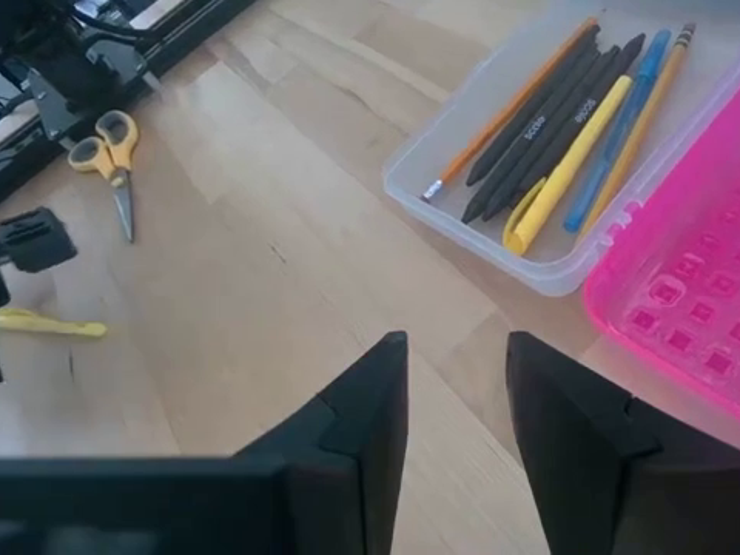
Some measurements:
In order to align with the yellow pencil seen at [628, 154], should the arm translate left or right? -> Measured against the claw, the yellow pencil seen at [628, 154] lies right.
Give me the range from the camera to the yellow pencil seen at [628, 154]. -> The picture puts the yellow pencil seen at [628, 154] at a depth of 0.275m.
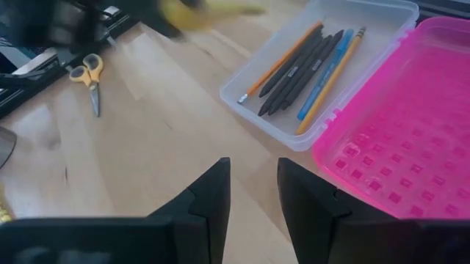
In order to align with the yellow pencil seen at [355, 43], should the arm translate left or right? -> Measured against the claw, the yellow pencil seen at [355, 43] lies right.
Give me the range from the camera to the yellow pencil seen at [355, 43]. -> The picture puts the yellow pencil seen at [355, 43] at a depth of 0.304m.
